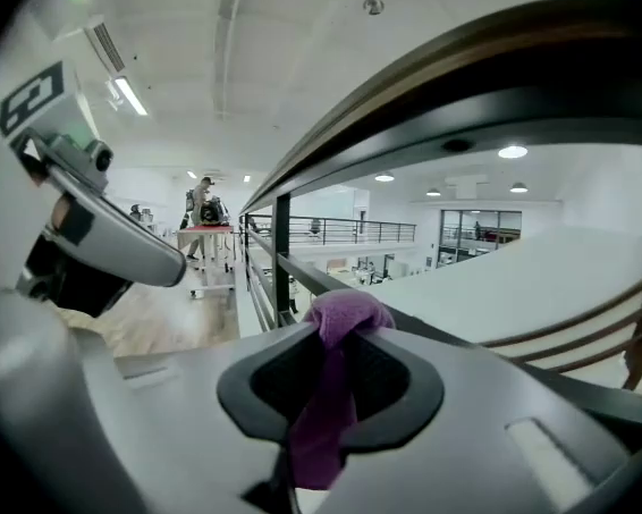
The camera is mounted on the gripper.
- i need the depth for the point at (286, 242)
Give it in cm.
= 44.8
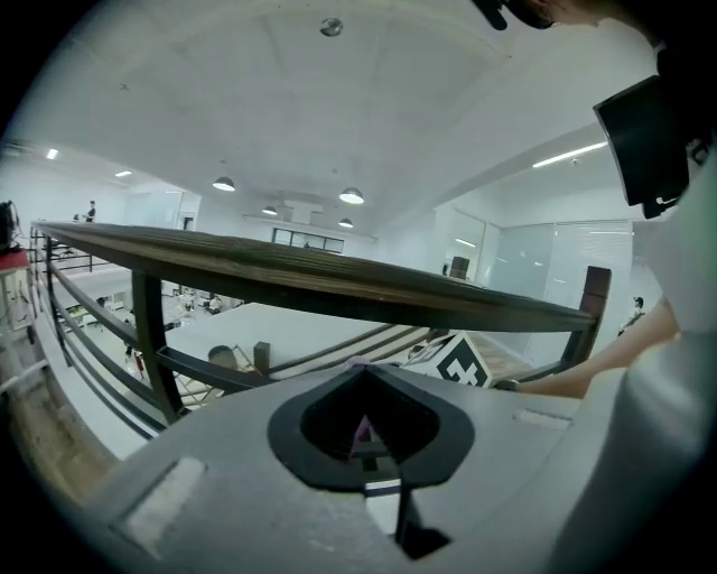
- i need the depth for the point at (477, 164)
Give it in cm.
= 136.0
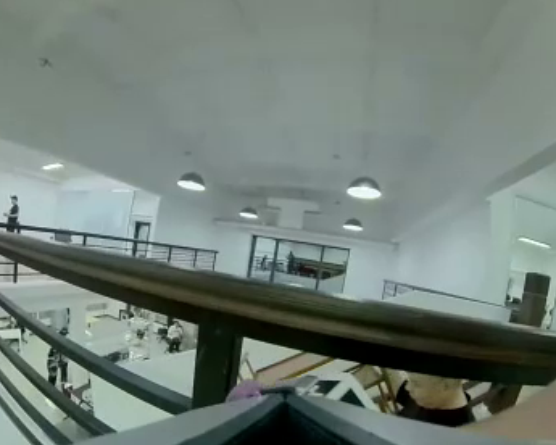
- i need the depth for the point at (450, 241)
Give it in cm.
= 343.5
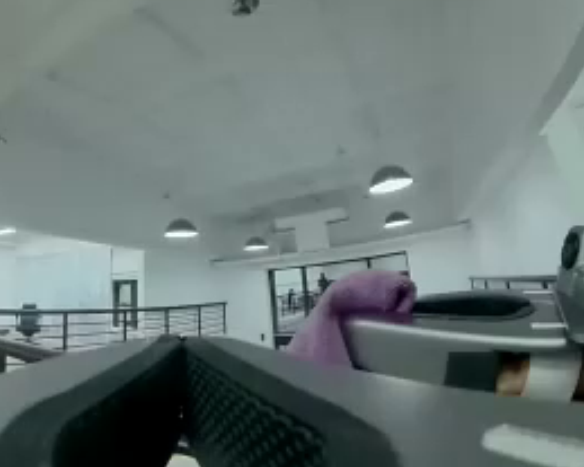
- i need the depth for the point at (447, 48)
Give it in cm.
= 374.6
